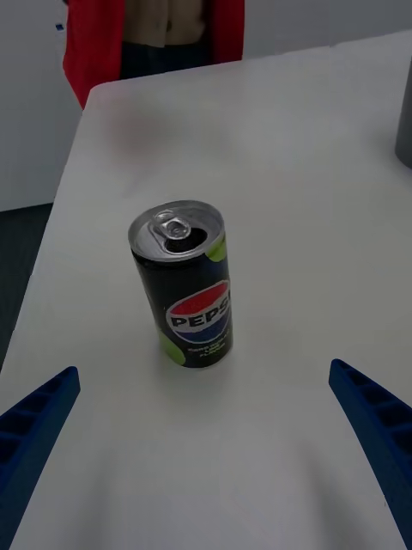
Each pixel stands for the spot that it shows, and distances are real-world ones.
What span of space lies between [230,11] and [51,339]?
0.948m

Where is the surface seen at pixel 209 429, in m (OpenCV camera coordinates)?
(0.004, 0.091, 0.201)

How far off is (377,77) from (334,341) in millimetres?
605

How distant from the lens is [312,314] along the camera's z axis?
0.843ft

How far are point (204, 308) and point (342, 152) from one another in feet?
1.167

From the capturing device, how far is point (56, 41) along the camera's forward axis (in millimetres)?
1319

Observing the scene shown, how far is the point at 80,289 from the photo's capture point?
29.4 centimetres

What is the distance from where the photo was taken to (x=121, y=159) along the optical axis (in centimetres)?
48.2

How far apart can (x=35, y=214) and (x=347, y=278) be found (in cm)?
186.7

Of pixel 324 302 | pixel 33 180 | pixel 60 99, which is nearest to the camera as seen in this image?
pixel 324 302

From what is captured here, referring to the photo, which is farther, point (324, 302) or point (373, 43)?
point (373, 43)

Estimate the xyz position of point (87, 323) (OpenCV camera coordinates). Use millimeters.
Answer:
(-90, 36, 266)

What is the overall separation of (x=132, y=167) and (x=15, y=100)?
1.354 m

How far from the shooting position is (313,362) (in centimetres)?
22.8

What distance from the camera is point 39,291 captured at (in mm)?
293

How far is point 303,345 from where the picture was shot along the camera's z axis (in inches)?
9.35

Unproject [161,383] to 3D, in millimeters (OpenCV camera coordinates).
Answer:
(-27, 71, 225)

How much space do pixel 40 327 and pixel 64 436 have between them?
9.4 cm

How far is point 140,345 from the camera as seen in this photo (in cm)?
24.9

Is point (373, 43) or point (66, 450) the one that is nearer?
point (66, 450)

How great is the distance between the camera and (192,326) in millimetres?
197

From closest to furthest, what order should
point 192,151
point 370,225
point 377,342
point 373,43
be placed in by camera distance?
point 377,342 → point 370,225 → point 192,151 → point 373,43

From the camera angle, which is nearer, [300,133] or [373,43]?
[300,133]
